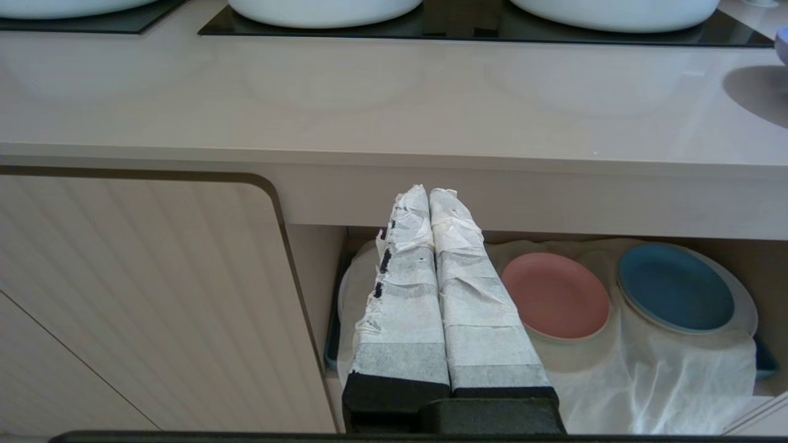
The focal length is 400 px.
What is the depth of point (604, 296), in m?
0.727
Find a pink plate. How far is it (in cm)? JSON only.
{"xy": [554, 296], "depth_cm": 75.9}
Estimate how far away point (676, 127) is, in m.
0.395
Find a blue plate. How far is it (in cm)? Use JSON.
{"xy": [673, 287], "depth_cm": 76.1}
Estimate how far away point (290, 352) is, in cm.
61.5
